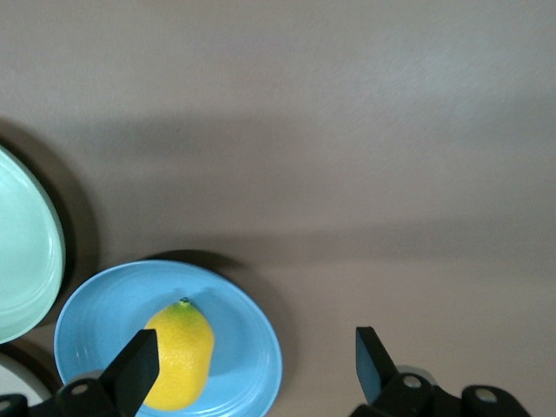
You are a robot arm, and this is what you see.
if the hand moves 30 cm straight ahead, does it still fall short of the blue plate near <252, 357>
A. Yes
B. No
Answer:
B
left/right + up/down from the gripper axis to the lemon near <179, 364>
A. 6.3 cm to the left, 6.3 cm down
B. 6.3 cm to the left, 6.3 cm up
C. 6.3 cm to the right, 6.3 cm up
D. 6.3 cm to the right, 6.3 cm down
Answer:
A
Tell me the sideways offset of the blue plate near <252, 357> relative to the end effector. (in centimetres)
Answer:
1.3 cm to the left
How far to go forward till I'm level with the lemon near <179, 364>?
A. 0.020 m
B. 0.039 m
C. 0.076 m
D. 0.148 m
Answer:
C
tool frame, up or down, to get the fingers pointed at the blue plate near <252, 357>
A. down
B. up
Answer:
A
